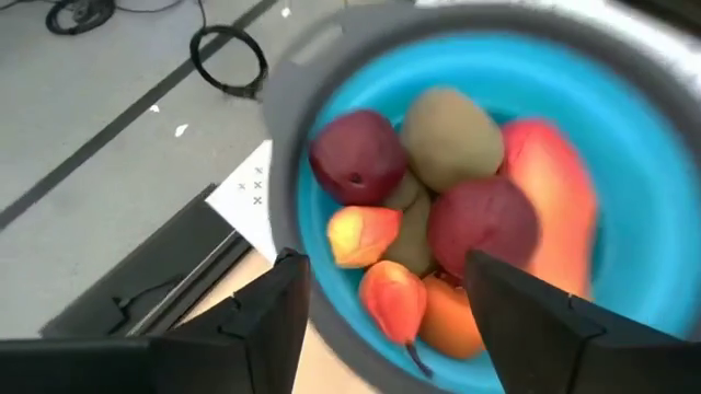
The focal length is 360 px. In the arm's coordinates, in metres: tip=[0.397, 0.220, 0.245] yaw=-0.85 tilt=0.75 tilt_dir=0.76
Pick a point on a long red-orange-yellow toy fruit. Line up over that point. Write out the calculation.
Long red-orange-yellow toy fruit: pixel (364, 226)
Where the gripper would land: (381, 287)
Error right in the picture ≈ -0.007 m
Error up in the picture ≈ 0.026 m
Picture right, in the arm's axes = (cos(yaw), sin(yaw)) = (cos(-0.85), sin(-0.85)) = (0.660, -0.751)
Picture up, in the arm's axes = (-sin(yaw), cos(yaw)) = (0.751, 0.660)
Move = error right × picture right + error up × picture up = -0.007 × (0.660, -0.751) + 0.026 × (0.751, 0.660) = (0.015, 0.022) m
Target = tip + move = (0.397, 0.220) + (0.015, 0.022) = (0.412, 0.242) m
Length of the move = √(0.015² + 0.022²) = 0.027 m
Lined up before the move (within 0.02 m)? 0.027 ≥ 0.02, so no
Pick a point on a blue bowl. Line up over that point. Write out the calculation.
Blue bowl: pixel (527, 78)
Where the gripper would land: (381, 287)
Error right in the picture ≈ 0.087 m
Error up in the picture ≈ 0.117 m
Picture right, in the arm's axes = (cos(yaw), sin(yaw)) = (cos(-0.85), sin(-0.85)) = (0.660, -0.751)
Picture up, in the arm's axes = (-sin(yaw), cos(yaw)) = (0.751, 0.660)
Move = error right × picture right + error up × picture up = 0.087 × (0.660, -0.751) + 0.117 × (0.751, 0.660) = (0.145, 0.012) m
Target = tip + move = (0.397, 0.220) + (0.145, 0.012) = (0.542, 0.232) m
Length of the move = √(0.145² + 0.012²) = 0.145 m
Lined up before the move (within 0.02 m)? 0.145 ≥ 0.02, so no
